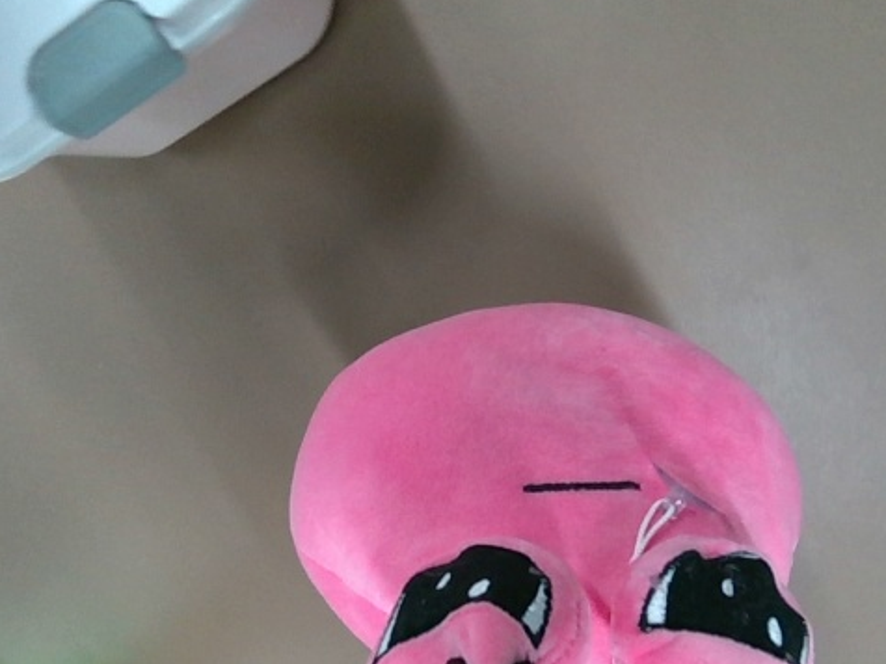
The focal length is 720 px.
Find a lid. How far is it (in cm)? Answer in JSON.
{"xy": [41, 69], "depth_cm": 30.4}
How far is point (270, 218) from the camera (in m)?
0.47
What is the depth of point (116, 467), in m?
0.54
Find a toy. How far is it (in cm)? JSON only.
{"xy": [546, 484], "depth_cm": 21.7}
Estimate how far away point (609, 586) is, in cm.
19.4
